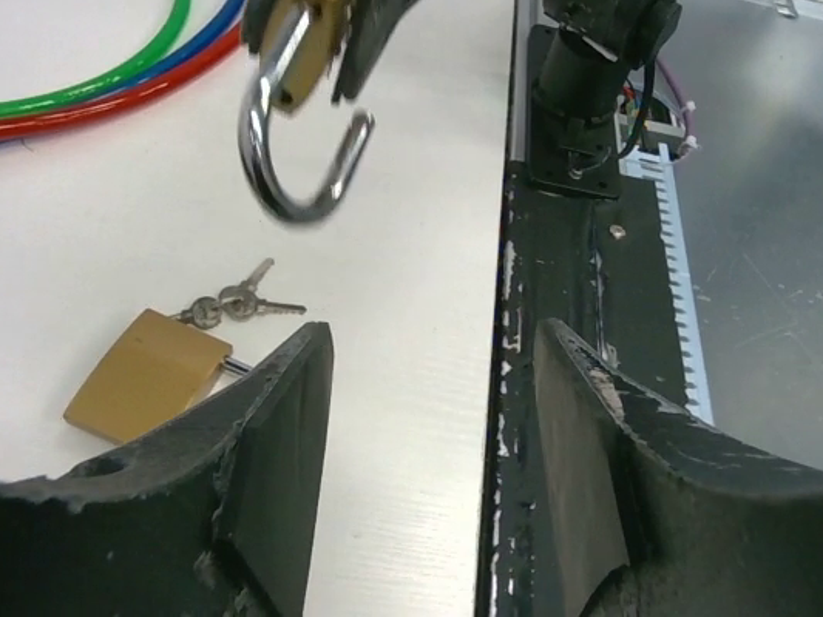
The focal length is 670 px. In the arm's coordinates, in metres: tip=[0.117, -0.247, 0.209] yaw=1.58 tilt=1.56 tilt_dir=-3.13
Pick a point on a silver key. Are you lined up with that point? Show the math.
Silver key: at (203, 316)
Where the gripper would land if lowered vertically: (370, 563)
Offset right in the picture ≈ -0.100 m
Offset up in the picture ≈ 0.121 m
Picture right, in the arm's axes = (cos(yaw), sin(yaw)) = (cos(1.58), sin(1.58)) = (-0.009, 1.000)
Picture up, in the arm's axes = (-sin(yaw), cos(yaw)) = (-1.000, -0.009)
Move = offset right × picture right + offset up × picture up = -0.100 × (-0.009, 1.000) + 0.121 × (-1.000, -0.009) = (-0.120, -0.101) m
Target = tip + move = (0.117, -0.247) + (-0.120, -0.101) = (-0.003, -0.348) m
Length of the move = √((-0.120)² + (-0.101)²) = 0.157 m
Lined up (within 0.02 m)? 0.157 ≥ 0.02, so no
